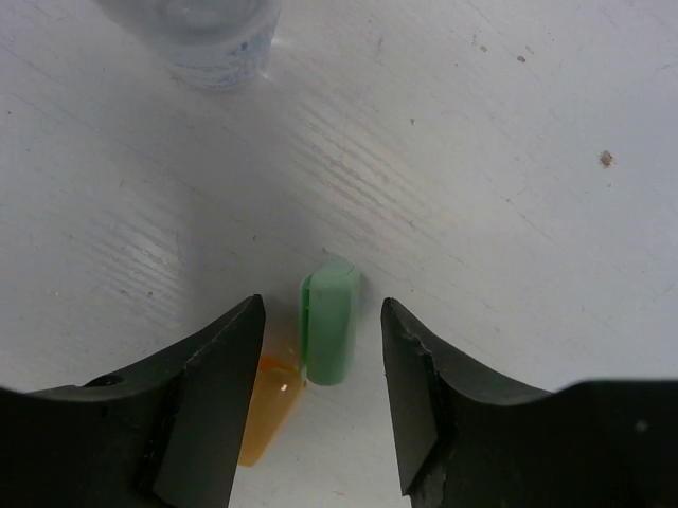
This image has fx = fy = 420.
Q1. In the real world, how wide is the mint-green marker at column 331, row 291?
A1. 0.019 m

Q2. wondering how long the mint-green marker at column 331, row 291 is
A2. 0.043 m

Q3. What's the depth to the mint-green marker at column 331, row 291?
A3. 0.136 m

